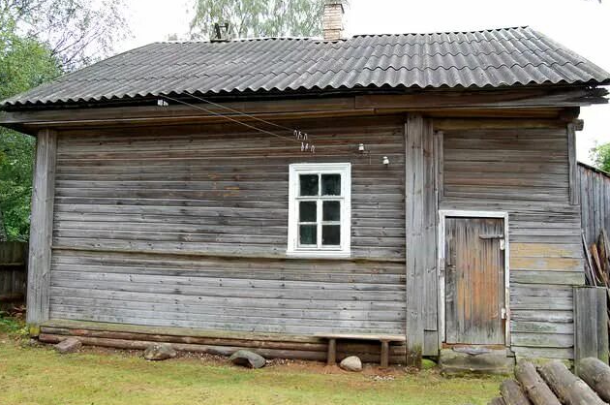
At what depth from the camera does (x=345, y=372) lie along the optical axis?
21.8 feet

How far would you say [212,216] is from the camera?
299 inches

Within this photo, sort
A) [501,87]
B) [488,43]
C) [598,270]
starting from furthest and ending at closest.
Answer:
[488,43] > [598,270] > [501,87]

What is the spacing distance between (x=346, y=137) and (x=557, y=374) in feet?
14.6

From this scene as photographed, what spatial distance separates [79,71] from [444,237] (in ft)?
24.7

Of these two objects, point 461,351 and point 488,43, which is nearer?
point 461,351

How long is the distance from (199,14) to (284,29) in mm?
3593

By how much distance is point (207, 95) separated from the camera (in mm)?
7105

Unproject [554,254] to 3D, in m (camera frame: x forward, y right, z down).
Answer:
(6.59, 3.30, 0.69)

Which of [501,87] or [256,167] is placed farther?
[256,167]

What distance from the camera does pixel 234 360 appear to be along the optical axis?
23.1 feet

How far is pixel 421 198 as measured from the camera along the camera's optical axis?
267 inches

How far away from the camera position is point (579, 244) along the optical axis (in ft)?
21.5

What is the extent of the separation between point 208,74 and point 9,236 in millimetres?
8276

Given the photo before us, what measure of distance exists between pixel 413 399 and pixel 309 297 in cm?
212

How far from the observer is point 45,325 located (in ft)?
26.3

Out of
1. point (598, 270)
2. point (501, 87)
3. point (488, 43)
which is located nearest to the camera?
point (501, 87)

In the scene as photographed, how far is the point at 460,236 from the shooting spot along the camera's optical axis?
22.4ft

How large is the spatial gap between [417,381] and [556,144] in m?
3.64

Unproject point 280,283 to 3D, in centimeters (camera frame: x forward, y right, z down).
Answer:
(727, -36, 117)

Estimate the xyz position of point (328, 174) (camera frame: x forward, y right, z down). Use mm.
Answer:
(7265, 344, -400)

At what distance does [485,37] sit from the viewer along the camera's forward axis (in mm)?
9535

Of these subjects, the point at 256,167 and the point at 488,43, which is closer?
the point at 256,167
